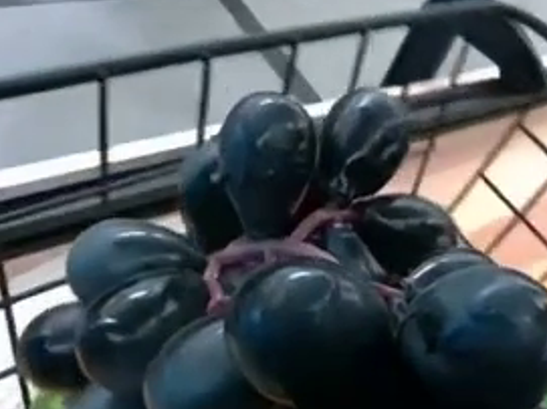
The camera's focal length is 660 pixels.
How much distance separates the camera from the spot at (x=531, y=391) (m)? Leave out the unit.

0.07

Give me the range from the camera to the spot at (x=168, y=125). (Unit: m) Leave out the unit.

1.58

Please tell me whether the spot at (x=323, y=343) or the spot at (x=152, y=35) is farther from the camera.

spot at (x=152, y=35)

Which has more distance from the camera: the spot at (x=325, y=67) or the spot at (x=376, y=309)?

spot at (x=325, y=67)

